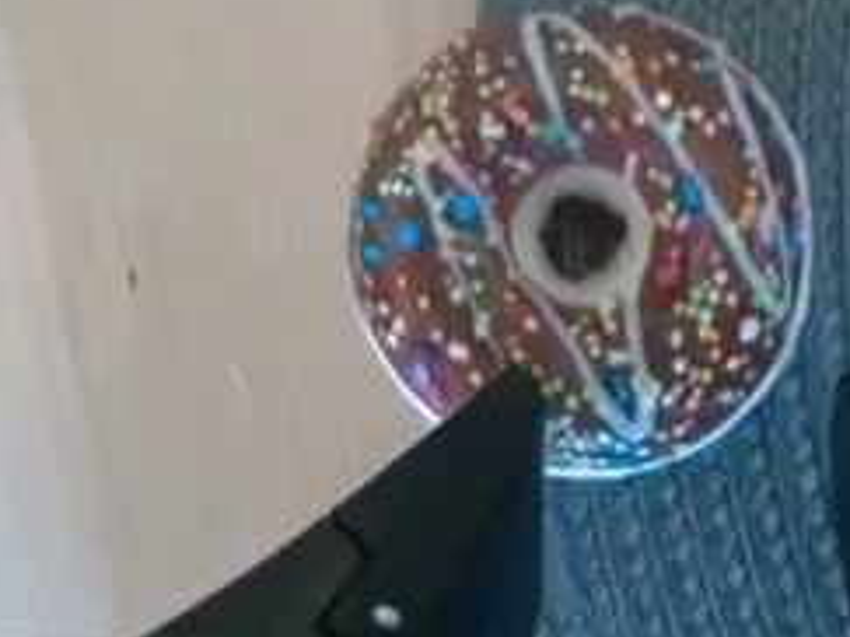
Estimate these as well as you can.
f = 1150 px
1. Is the breadth of the chocolate donut at pixel (x=582, y=215) smaller than 9 cm?
yes
